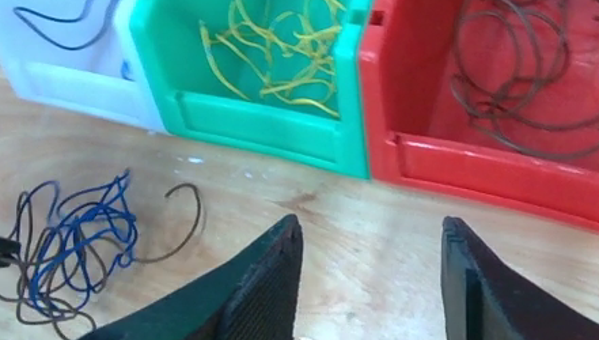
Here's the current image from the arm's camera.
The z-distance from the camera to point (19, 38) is 36.9 centimetres.
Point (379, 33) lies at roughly 22.5 centimetres from the camera.
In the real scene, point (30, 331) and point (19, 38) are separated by 17.3 centimetres, point to point.
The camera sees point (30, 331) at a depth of 38.0 centimetres.
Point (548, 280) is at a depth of 24.8 centimetres.
